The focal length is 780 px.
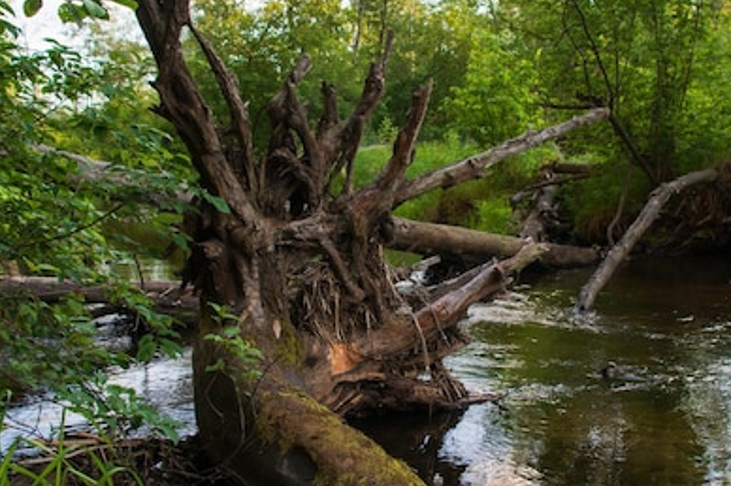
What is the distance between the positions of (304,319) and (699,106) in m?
12.4

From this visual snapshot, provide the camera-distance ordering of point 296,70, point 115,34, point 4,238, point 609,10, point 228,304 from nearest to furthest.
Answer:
point 4,238, point 228,304, point 296,70, point 609,10, point 115,34

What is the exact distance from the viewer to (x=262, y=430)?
4015 mm

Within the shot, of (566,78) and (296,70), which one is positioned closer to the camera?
(296,70)

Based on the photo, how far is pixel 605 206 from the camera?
55.4 feet

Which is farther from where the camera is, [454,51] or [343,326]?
[454,51]

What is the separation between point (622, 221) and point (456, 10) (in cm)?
1846

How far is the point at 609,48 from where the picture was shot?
50.3 feet

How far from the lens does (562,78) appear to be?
16.6 metres

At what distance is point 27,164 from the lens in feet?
11.7

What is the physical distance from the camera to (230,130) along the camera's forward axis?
547 centimetres

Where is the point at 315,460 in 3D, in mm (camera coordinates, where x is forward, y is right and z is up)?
(3593, -219, -982)

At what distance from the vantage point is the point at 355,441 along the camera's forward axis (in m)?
3.65

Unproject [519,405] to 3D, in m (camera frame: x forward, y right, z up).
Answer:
(6.28, 1.25, -1.32)

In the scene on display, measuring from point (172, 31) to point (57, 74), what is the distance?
1.41 meters

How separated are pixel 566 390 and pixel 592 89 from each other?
11.2m

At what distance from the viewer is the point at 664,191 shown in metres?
12.5

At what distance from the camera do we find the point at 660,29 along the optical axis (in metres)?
14.7

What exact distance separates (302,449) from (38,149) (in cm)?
188

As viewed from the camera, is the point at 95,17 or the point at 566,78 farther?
the point at 566,78

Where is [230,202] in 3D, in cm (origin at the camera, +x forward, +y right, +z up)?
(499, -84, 26)

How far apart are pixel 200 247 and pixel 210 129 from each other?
748 millimetres

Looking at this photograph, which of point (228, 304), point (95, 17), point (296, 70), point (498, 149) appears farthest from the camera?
point (498, 149)
